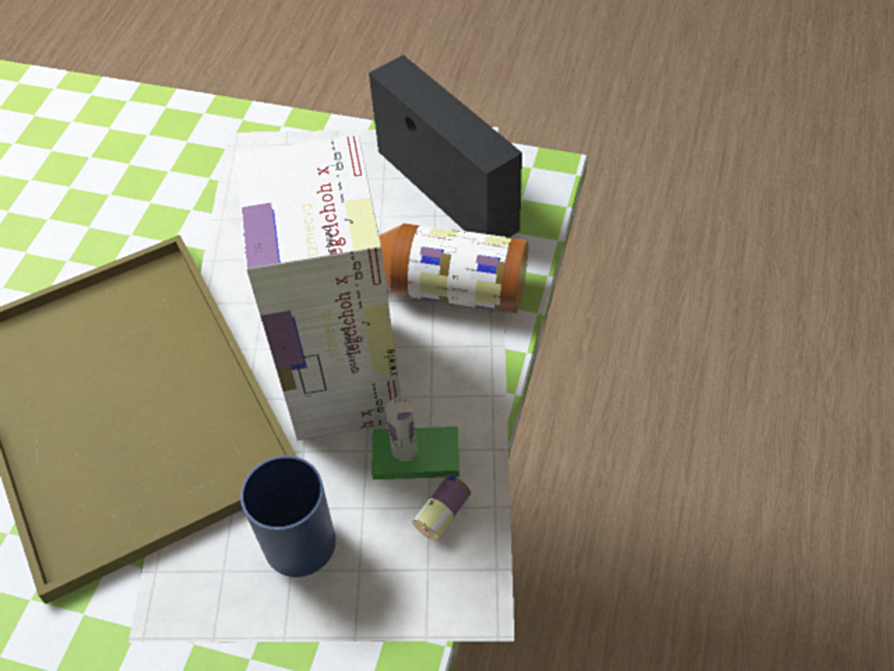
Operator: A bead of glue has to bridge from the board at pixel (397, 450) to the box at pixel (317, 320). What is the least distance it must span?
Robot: Approximately 0.8 centimeters.
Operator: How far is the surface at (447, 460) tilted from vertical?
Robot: Approximately 90°.
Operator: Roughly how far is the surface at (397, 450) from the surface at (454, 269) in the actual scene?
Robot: Approximately 18.4 centimeters.
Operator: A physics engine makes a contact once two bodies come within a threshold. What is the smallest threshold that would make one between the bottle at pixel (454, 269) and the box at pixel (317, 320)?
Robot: Approximately 1.4 centimeters.
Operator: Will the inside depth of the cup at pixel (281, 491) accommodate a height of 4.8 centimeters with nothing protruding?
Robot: Yes.
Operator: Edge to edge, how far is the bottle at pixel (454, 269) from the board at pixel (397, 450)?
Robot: Approximately 12.7 centimeters.
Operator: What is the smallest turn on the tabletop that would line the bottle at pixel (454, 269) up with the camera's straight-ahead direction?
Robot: Approximately 75°.
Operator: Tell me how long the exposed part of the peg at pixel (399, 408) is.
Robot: Approximately 6.8 centimeters.
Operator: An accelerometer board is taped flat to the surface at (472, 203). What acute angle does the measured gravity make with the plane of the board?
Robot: Approximately 0°.
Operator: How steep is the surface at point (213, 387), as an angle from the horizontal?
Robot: Approximately 0°.
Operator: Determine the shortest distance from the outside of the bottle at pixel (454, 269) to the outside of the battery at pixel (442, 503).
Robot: Approximately 18.0 centimeters.
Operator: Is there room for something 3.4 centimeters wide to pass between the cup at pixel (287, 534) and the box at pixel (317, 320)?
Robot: Yes.
